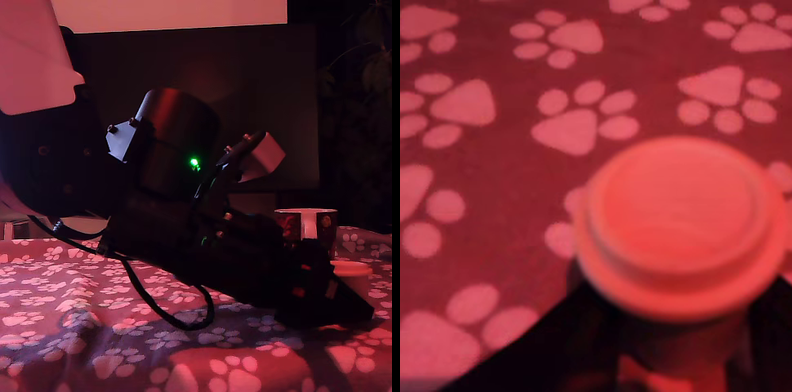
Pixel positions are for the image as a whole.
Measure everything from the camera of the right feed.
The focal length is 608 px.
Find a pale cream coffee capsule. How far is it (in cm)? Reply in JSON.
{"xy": [683, 215], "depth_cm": 9.9}
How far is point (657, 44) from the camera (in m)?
0.210
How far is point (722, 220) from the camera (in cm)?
9.8
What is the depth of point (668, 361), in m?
0.119
